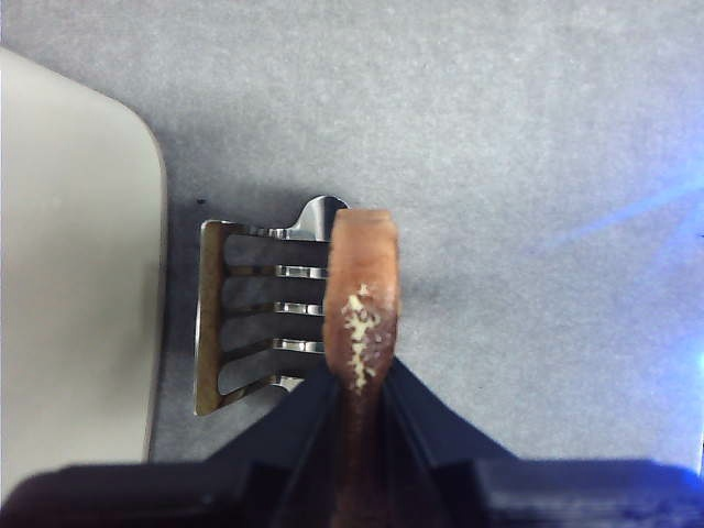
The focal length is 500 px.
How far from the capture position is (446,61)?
9.68 inches

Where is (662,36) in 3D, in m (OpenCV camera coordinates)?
(0.138, -0.104, 0.228)

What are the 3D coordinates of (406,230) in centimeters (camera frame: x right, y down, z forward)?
(2.3, -1.7, 25.2)

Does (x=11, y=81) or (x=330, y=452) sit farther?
(x=11, y=81)

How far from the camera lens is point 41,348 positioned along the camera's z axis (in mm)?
177

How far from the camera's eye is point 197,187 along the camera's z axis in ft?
0.89

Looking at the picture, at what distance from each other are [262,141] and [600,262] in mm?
179

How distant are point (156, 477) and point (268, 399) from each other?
21.5 centimetres

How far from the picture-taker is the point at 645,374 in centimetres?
23.5

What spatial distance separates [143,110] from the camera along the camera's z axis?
0.28m

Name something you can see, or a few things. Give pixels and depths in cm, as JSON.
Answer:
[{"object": "rack", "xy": [248, 319], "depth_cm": 26.8}, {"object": "crust", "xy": [363, 286], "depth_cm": 10.2}]

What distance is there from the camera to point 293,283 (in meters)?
0.26

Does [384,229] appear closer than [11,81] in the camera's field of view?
Yes

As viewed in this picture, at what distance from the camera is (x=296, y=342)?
26.3 cm

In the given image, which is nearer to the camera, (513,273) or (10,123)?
(10,123)

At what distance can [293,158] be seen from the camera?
0.26m

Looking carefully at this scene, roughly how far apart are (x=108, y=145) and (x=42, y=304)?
0.233 feet

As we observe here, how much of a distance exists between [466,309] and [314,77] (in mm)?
142
